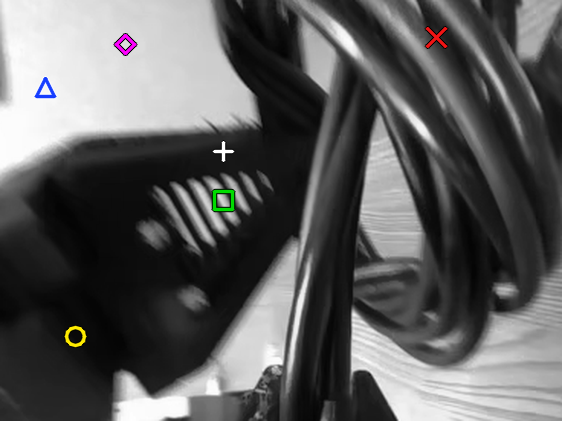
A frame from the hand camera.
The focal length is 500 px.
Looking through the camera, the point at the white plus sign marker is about 0.138m away.
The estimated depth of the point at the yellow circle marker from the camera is 0.114m.
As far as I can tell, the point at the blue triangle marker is 0.841m from the camera.
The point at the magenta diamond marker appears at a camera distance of 0.880m.
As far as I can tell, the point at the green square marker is 0.142m from the camera.
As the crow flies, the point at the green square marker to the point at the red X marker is 0.088m.
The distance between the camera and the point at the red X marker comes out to 0.065m.
